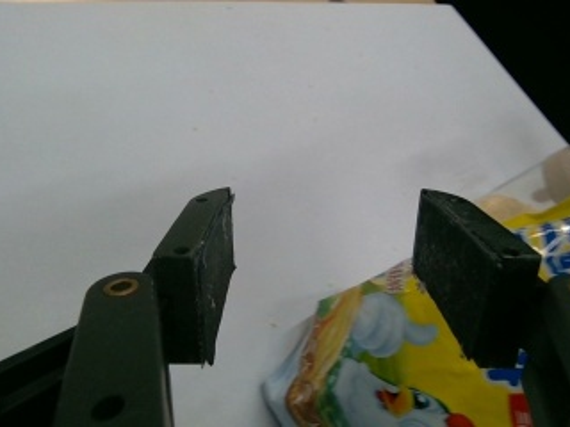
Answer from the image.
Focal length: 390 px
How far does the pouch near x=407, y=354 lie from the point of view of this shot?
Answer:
14.3 cm
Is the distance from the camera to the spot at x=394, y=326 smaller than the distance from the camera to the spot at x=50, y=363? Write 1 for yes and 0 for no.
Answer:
0
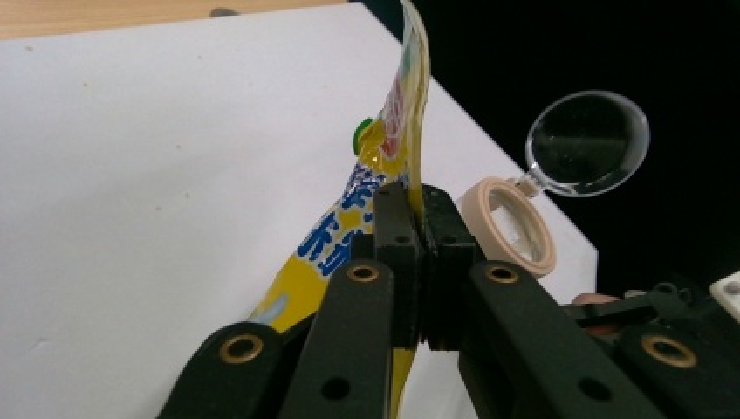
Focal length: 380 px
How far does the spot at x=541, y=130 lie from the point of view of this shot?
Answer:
28.5 cm
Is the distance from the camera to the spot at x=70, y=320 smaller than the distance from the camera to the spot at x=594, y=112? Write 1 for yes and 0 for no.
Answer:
1
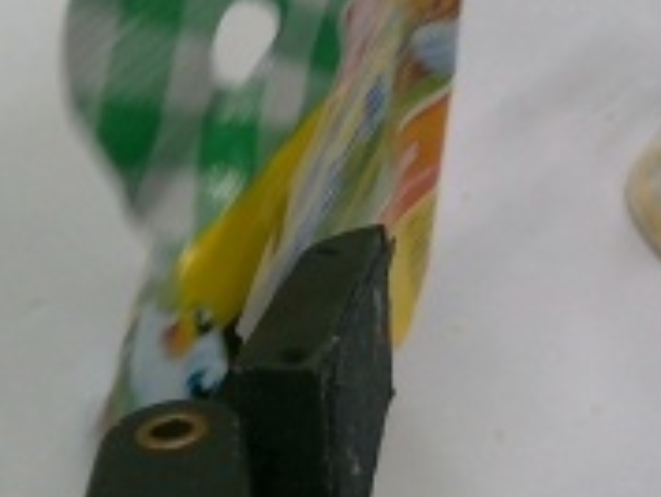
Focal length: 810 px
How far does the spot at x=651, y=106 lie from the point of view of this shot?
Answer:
36.3 cm
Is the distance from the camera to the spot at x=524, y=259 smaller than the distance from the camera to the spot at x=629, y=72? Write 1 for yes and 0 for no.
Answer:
1
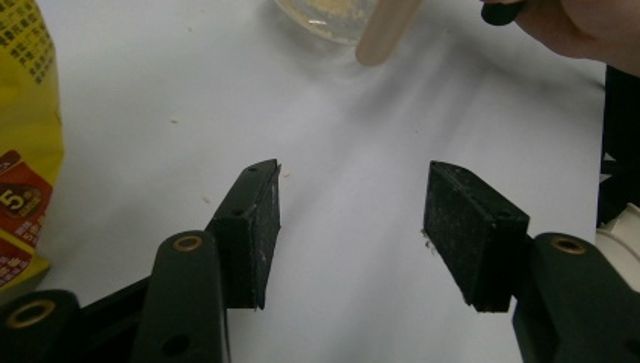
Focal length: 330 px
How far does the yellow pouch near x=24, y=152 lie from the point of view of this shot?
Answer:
8.9 cm
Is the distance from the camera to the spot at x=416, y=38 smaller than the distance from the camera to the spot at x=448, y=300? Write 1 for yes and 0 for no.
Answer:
0
